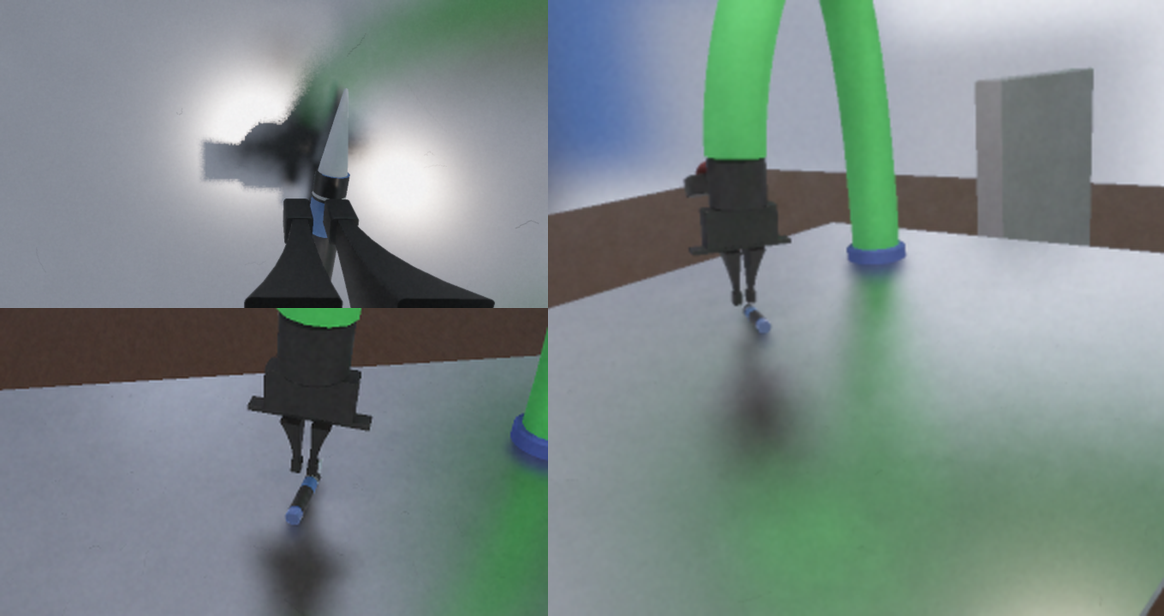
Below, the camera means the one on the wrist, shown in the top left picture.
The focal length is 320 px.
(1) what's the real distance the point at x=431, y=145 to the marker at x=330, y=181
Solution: About 52 millimeters.
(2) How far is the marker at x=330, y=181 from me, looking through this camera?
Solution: About 137 millimeters.
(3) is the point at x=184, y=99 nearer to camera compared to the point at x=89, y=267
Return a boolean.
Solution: True
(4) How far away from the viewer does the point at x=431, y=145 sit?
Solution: About 147 millimeters.
